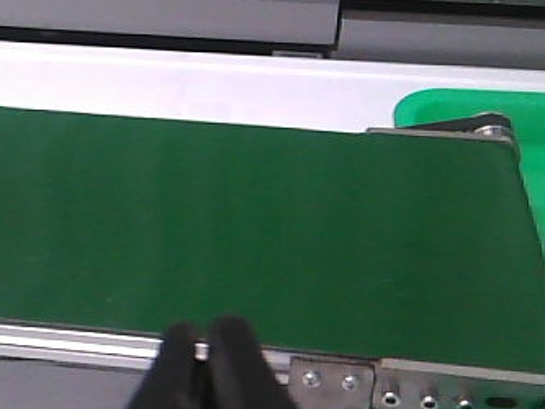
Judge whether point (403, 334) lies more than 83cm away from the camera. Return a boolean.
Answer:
false
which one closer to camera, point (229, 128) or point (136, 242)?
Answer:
Weighing point (229, 128) against point (136, 242) for camera distance, the nearer is point (136, 242).
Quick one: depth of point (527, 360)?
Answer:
From where the picture was taken, point (527, 360) is about 33cm away.
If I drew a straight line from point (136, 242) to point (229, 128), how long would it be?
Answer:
Measured in 3D, the distance from point (136, 242) to point (229, 128) is 10cm.
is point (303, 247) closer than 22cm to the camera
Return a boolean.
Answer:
false
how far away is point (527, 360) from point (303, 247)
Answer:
The direct distance between point (303, 247) and point (527, 360) works out to 10cm.
